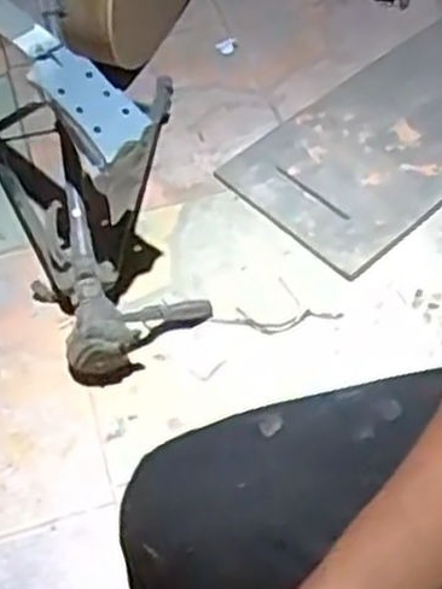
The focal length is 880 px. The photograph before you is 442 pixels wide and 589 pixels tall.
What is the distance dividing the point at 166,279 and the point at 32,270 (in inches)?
7.04

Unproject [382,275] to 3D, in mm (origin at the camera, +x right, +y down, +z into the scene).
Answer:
(215, -26, 1193)

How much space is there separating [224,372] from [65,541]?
27.2 cm

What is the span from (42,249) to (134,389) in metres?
0.230

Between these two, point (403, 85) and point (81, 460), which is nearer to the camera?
point (81, 460)

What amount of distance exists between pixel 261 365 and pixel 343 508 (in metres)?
0.672

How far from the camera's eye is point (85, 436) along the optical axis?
1061 millimetres

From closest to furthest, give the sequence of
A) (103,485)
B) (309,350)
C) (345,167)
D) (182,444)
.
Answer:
(182,444) → (103,485) → (309,350) → (345,167)

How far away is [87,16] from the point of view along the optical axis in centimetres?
122.4

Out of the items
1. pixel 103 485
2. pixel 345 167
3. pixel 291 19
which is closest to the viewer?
pixel 103 485

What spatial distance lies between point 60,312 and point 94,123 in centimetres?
27.5

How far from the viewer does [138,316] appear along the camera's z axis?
42.48 inches

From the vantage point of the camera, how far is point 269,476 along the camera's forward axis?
470 millimetres

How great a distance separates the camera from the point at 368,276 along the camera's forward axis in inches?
46.81

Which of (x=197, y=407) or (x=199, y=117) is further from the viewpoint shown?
(x=199, y=117)

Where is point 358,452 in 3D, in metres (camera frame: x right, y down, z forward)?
(0.069, 0.078, 0.465)

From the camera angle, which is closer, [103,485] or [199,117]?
[103,485]

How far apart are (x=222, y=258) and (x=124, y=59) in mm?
398

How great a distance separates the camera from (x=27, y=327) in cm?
115.2

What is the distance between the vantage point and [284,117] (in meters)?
1.364

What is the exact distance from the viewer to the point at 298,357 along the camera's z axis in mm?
1134

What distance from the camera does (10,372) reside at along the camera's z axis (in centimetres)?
111.3

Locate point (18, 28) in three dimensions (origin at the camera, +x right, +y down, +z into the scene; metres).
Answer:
(-0.242, -0.317, 1.020)
